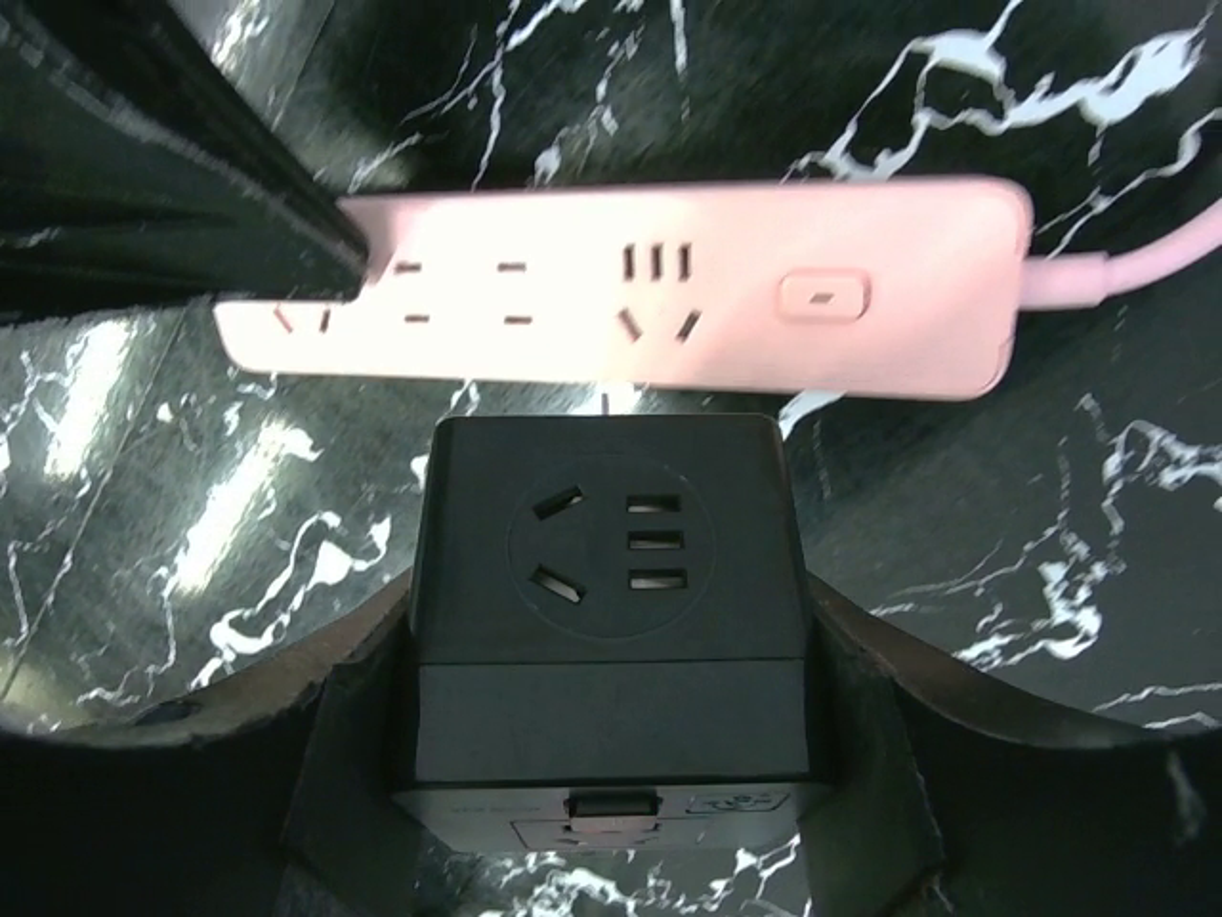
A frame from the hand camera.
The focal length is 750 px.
xyz of the black cube adapter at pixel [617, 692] relative to the camera, in cm, axes x right, y down, z forward. Answer: (0.0, 3.0, 9.9)
Find the long pink power strip in the camera frame (x right, y down, z forward) and report its coordinates in cm. Answer: (4.3, -3.8, 15.7)
